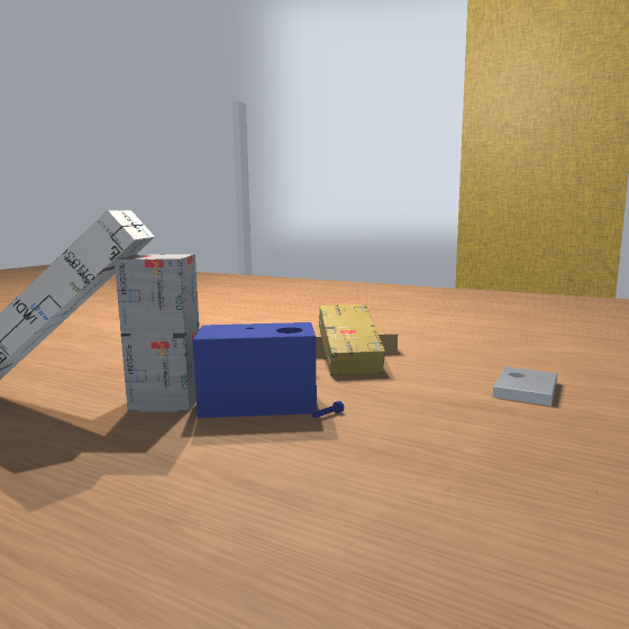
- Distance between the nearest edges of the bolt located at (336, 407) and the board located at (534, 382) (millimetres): 137
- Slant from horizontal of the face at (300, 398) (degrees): 90
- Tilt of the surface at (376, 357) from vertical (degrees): 18
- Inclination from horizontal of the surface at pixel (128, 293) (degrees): 90
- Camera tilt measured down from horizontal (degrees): 11
